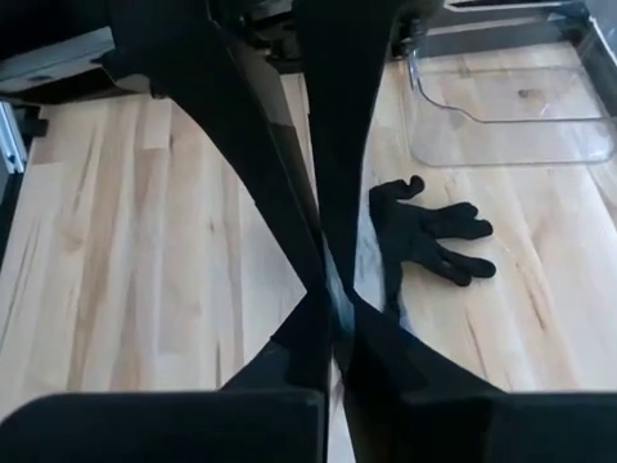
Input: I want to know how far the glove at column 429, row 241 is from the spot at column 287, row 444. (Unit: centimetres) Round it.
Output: 39 cm
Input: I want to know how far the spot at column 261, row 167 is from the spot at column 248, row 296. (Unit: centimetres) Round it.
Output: 34 cm
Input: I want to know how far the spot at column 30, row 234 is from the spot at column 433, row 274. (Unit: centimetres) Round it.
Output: 46 cm
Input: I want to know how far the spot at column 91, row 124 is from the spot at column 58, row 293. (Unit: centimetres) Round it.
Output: 24 cm
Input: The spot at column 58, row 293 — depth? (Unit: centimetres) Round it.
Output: 44 cm
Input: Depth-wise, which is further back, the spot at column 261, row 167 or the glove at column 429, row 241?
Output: the glove at column 429, row 241
